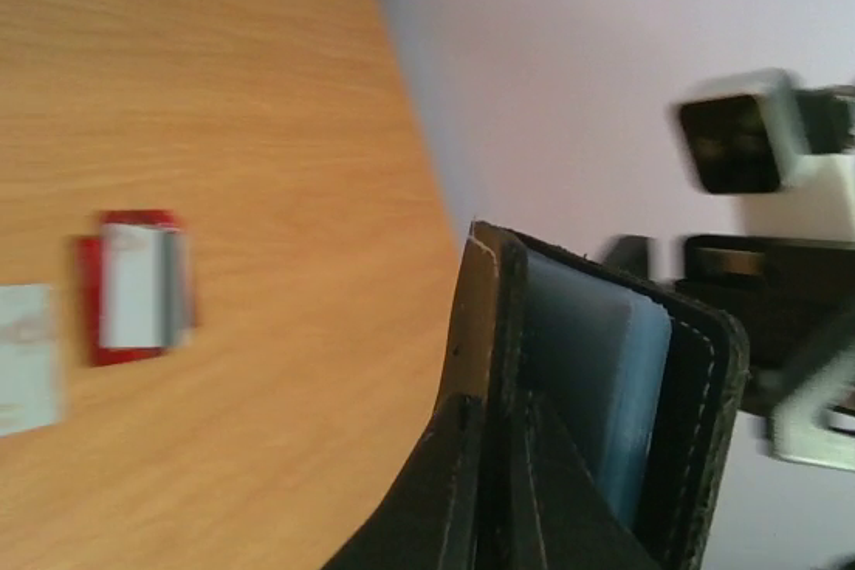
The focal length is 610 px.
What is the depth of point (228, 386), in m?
0.462
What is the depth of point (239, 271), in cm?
50.1
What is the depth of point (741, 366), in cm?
9.2
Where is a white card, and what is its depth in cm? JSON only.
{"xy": [28, 369], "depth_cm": 35.6}
